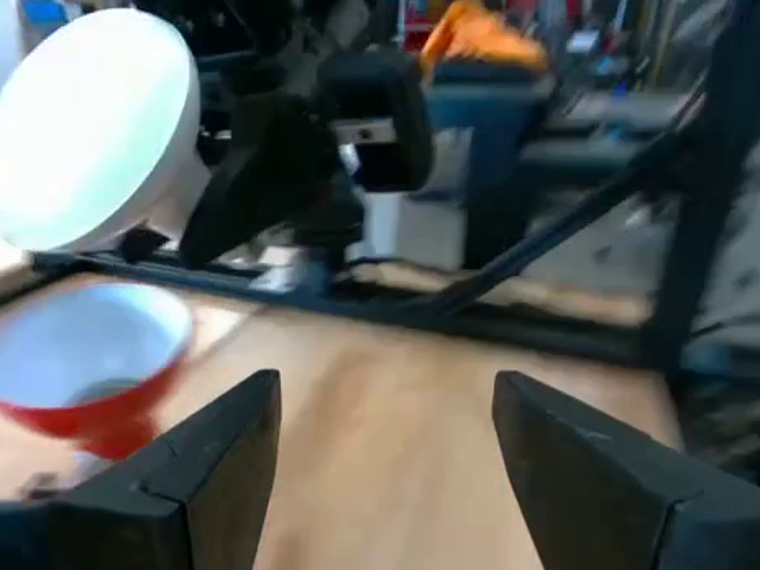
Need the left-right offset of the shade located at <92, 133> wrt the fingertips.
My estimate is 0.098 metres to the left.

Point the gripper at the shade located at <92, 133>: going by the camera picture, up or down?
Up, as the camera sees it.

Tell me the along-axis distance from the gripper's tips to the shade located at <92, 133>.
Close to 0.098 metres.

